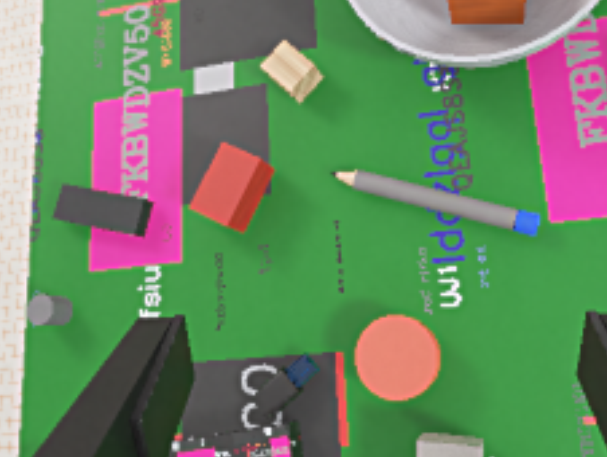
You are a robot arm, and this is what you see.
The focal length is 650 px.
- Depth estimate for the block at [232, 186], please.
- 384 mm
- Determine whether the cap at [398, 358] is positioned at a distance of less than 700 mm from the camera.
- yes
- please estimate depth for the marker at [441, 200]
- 358 mm
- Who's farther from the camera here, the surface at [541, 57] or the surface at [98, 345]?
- the surface at [98, 345]
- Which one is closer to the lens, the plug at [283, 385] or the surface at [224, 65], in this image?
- the plug at [283, 385]
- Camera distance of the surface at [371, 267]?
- 377 mm
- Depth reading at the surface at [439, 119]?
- 379 mm
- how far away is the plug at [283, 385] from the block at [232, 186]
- 117 mm
